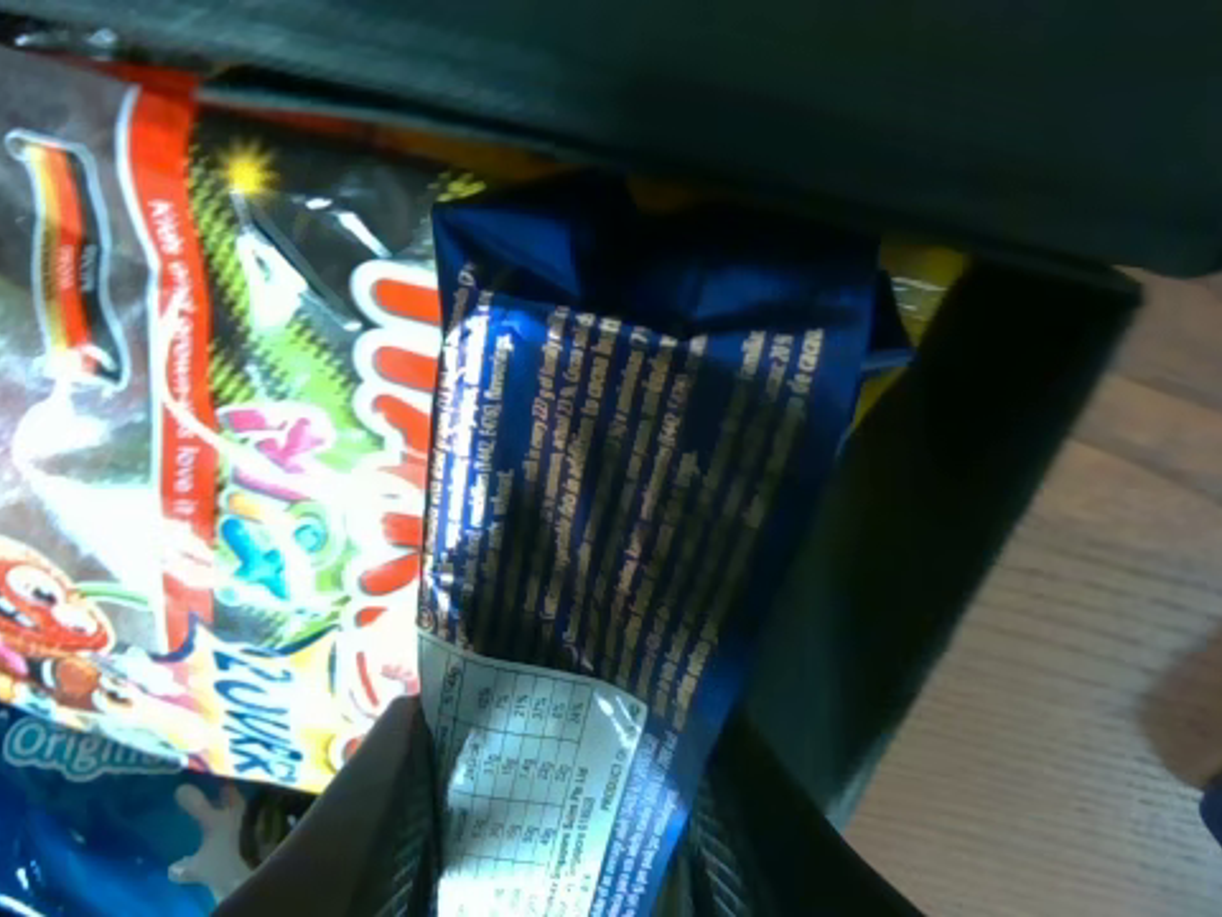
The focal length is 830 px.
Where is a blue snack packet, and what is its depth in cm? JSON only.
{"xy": [660, 345], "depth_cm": 6.0}
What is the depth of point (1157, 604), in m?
0.171
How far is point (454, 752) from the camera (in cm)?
7.7
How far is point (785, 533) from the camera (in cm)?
6.3
